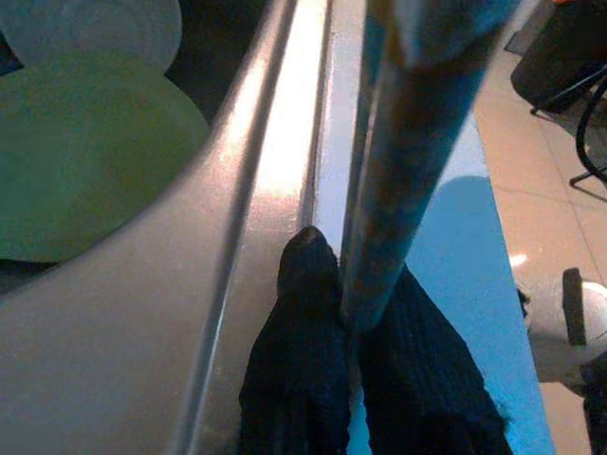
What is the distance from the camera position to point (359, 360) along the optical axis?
0.070 m

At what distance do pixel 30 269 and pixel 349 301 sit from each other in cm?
27.8

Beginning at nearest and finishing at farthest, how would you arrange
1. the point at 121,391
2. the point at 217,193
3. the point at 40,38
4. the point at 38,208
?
the point at 121,391, the point at 217,193, the point at 38,208, the point at 40,38

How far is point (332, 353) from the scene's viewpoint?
0.062 metres

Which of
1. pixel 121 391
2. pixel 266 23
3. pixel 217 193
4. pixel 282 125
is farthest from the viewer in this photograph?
pixel 266 23

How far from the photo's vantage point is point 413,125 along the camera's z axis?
1.85 inches

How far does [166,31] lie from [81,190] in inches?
7.71

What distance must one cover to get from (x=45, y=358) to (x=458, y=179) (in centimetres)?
15.0

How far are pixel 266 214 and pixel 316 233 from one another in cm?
3.0

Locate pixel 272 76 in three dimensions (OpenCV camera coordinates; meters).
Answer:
(-0.014, -0.069, 0.170)

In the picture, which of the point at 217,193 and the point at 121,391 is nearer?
the point at 121,391

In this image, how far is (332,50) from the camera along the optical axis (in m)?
0.196

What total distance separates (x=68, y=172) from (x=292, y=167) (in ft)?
0.749

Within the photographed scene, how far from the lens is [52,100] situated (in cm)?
31.6

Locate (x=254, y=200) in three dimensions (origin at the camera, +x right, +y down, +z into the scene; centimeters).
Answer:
(-1.7, -1.1, 13.1)

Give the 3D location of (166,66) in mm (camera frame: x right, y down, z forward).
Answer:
(-134, -161, 371)

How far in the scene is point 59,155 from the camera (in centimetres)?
29.4

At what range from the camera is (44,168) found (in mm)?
286

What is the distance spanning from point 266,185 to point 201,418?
7.6 cm

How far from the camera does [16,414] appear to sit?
0.086 m

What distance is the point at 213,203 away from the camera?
12.7 cm

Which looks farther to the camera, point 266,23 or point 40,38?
point 40,38
